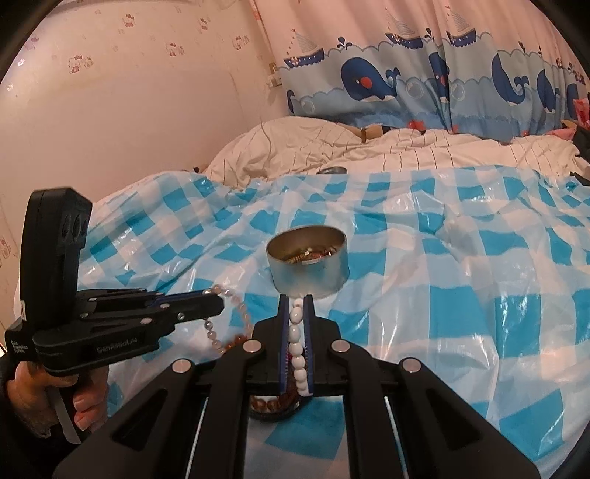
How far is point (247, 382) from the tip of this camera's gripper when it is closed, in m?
0.07

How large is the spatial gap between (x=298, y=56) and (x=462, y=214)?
1.02 metres

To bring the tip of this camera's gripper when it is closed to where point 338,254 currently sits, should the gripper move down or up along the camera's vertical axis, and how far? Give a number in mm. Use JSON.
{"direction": "up", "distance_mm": 28}

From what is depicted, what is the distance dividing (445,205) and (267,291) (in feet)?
1.05

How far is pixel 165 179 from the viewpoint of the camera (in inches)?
18.19

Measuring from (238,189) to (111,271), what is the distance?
1.774 feet

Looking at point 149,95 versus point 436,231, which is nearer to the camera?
point 436,231

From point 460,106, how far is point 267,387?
106.0cm

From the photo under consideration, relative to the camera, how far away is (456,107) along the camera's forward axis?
2.021 ft

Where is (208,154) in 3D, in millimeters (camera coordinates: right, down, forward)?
(-421, -449, 974)

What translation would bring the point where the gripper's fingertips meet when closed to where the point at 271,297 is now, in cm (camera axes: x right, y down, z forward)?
(-3.0, 2.4, 13.6)

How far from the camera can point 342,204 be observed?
16.14 inches

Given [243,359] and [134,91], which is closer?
[243,359]

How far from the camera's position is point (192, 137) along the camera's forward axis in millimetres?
892

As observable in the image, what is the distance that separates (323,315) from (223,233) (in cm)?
25.3

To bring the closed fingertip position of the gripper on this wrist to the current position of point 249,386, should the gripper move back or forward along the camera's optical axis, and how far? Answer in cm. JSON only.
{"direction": "back", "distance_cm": 6.6}

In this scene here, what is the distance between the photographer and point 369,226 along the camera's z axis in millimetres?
363

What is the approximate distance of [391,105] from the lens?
79.4 centimetres

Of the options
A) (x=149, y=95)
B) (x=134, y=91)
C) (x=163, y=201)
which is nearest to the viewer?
(x=163, y=201)

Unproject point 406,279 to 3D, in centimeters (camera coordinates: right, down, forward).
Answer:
(10.6, 3.1, 19.9)

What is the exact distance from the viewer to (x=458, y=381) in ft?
0.35

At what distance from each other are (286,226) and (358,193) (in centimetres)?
20.6

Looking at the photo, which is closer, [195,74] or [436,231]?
[436,231]

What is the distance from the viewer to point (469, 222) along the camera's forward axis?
23.4cm

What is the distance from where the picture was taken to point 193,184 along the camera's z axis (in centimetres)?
53.6

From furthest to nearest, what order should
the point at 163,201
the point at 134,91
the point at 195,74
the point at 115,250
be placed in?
the point at 195,74
the point at 134,91
the point at 163,201
the point at 115,250

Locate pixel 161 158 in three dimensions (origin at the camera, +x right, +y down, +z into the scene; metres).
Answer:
(-0.566, -0.371, 0.779)
